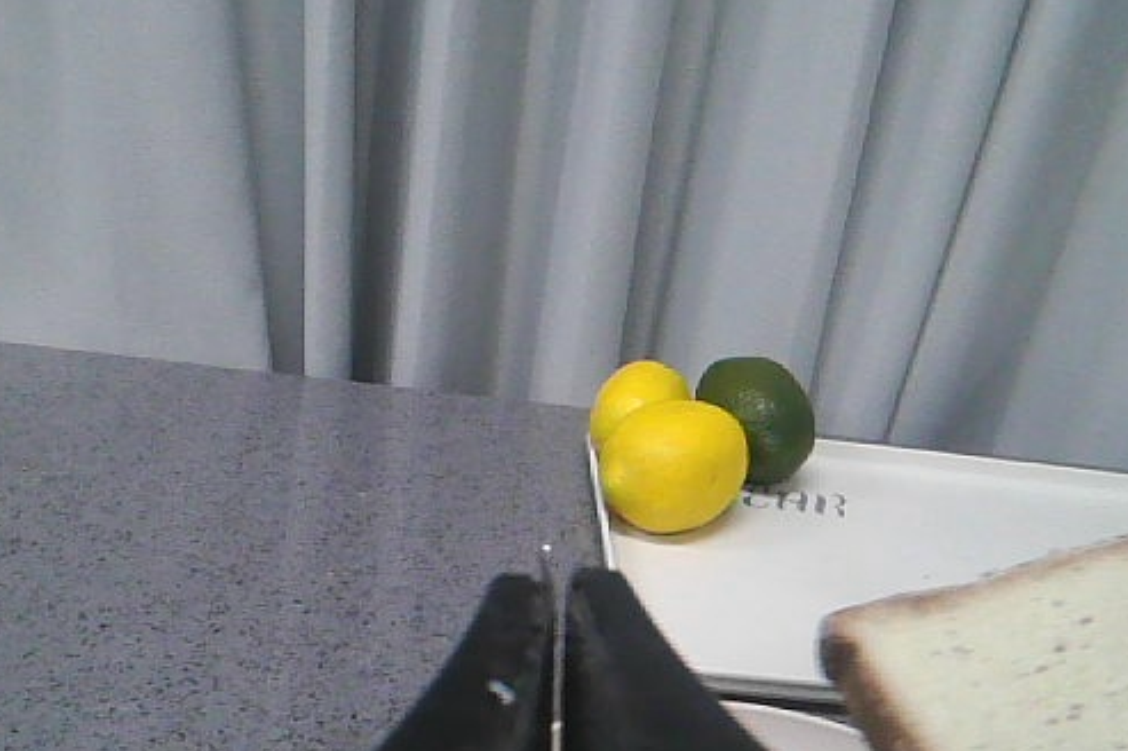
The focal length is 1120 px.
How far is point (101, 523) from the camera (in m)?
0.51
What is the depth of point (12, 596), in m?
0.44
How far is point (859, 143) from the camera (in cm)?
67.8
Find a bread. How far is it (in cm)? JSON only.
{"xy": [1069, 715], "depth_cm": 24.4}
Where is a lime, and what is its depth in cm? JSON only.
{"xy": [760, 390], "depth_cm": 61.0}
